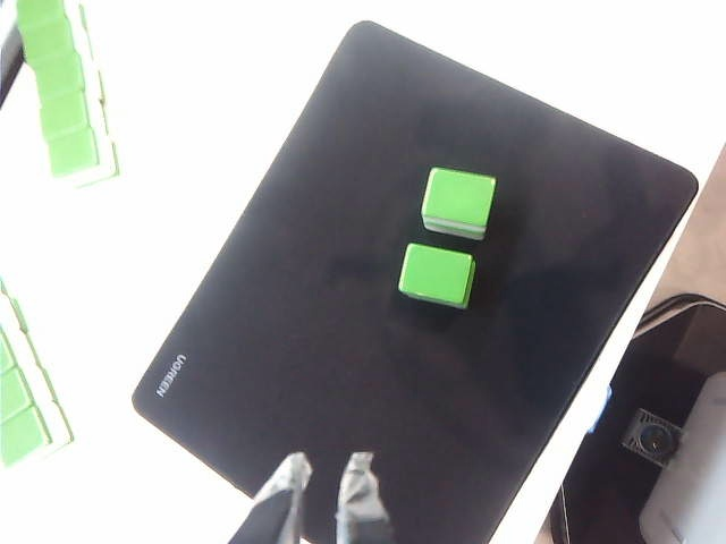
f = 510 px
Input: From the viewpoint of this shot, is the spot at pixel (425, 360) under 720 millimeters away? Write 1 for yes and 0 for no.
Output: 1
Input: What depth would a depth sensor at the camera report for the spot at pixel (177, 282)?
Output: Depth: 424 millimeters.
Input: What's the camera depth reading for the spot at pixel (149, 387)?
Output: The camera is 412 millimeters from the spot at pixel (149, 387).
Input: How far into the scene is the spot at pixel (436, 339), counting from the camera?
Output: Close to 375 millimeters.
Input: From the camera, how far is the spot at pixel (411, 326)?
Output: The spot at pixel (411, 326) sits about 379 millimeters away.
Input: From this vantage point, how far off is the spot at pixel (486, 254)?
Output: Its depth is about 377 millimeters.
Input: distance the spot at pixel (411, 326) and the spot at pixel (177, 282)
Output: About 196 millimeters apart.
Input: Camera-to-spot at pixel (397, 155) range?
Output: It's roughly 399 millimeters from the lens.
